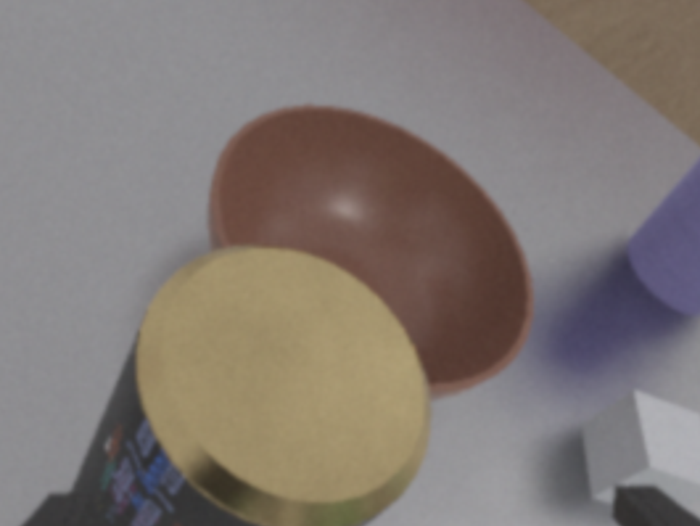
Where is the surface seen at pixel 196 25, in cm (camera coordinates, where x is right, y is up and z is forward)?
(-8.8, 13.7, 40.7)

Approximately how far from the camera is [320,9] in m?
0.474

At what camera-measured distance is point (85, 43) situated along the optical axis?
0.358 metres

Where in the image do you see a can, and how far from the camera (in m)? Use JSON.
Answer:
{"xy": [244, 440], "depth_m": 0.135}

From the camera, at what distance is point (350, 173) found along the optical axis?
1.136ft

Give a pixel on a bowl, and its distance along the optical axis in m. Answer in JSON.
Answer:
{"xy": [384, 231], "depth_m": 0.353}

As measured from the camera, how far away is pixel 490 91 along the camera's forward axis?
1.648ft

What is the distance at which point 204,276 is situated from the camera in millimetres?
153

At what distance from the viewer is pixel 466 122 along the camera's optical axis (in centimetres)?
46.5

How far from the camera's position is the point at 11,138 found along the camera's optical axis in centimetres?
30.3

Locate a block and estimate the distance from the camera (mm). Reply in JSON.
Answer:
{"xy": [648, 450], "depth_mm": 307}

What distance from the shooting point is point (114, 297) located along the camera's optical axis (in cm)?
28.1
